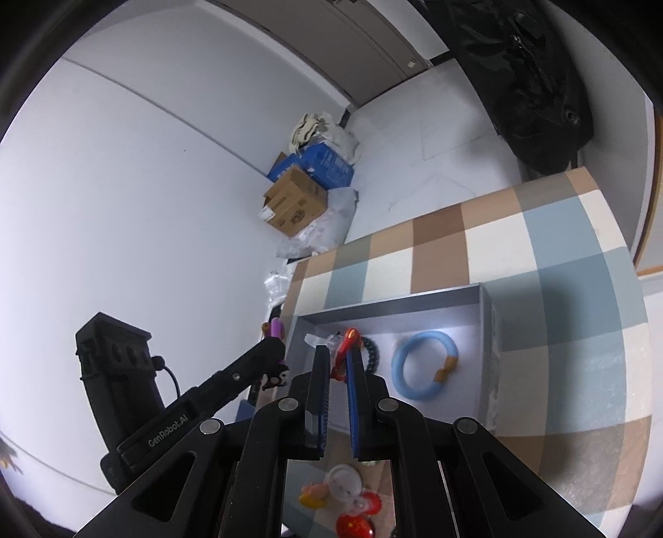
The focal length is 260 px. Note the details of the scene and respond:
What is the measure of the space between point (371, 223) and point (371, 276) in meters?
0.819

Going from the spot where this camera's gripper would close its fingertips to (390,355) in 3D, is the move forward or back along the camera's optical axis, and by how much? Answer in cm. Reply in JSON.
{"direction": "forward", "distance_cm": 9.7}

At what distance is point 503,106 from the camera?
24.2 centimetres

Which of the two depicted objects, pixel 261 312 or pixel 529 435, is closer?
pixel 529 435

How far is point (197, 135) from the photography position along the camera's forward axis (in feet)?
3.277

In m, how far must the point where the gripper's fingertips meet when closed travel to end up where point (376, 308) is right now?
0.076

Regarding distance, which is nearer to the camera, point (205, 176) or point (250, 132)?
point (205, 176)

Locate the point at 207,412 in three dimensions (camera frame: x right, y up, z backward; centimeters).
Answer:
(-6.6, -6.3, -10.6)

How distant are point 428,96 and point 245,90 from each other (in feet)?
3.978

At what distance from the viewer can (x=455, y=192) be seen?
2.656 feet

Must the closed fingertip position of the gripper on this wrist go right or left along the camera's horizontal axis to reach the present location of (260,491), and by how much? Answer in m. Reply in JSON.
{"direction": "left", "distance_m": 0.018}

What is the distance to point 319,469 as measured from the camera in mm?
214

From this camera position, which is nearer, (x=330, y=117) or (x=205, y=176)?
(x=205, y=176)

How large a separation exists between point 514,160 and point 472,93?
0.709 m

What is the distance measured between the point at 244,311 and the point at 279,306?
0.547 feet

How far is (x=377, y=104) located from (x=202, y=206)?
66.21 inches

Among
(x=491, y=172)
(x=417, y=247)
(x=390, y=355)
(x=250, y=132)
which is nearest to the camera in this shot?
(x=390, y=355)

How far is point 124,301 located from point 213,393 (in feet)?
3.189

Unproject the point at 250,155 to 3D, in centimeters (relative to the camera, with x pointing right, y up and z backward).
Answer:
(-49.2, 73.8, -122.7)

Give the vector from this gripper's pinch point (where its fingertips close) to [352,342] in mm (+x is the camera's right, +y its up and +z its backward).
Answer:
(6, 10, 7)

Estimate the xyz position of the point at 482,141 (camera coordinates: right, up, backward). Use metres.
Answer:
(0.589, 0.599, -0.796)

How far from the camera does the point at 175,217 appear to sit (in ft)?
3.001

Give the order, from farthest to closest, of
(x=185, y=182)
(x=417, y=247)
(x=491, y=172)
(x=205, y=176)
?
1. (x=205, y=176)
2. (x=185, y=182)
3. (x=491, y=172)
4. (x=417, y=247)

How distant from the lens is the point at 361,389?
83 millimetres

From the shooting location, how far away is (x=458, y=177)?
0.825m

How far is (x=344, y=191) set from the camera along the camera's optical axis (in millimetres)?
1191

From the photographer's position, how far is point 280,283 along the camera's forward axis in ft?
3.745
